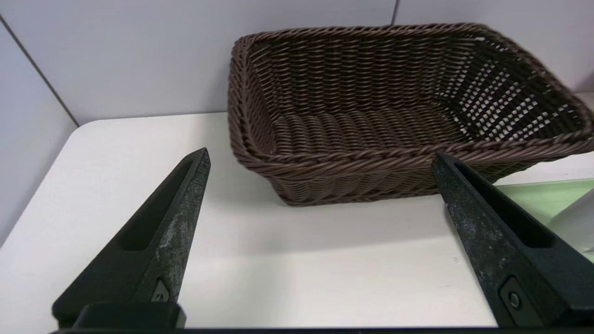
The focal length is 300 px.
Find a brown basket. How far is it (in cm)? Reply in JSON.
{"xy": [394, 152], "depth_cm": 21.3}
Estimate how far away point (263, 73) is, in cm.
33.2
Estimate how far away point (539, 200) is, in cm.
30.2
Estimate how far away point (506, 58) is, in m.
0.308
